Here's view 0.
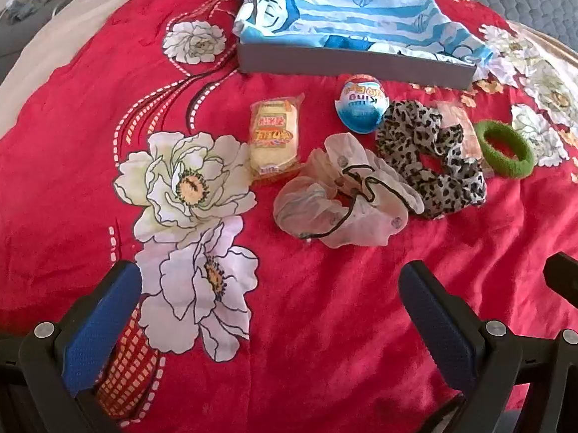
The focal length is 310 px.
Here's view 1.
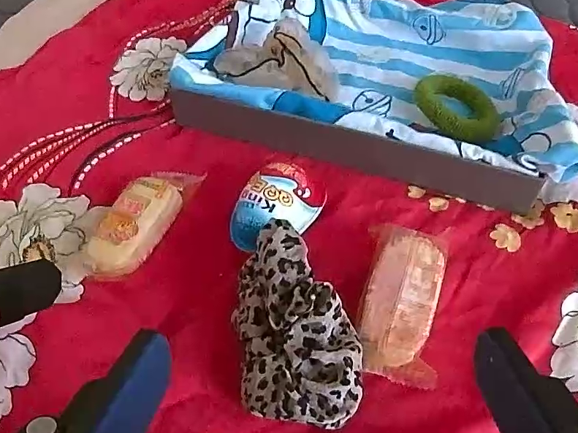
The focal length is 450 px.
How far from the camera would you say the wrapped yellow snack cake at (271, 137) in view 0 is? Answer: Approximately 25.1 centimeters.
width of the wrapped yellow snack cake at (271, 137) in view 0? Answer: Roughly 4.1 centimeters.
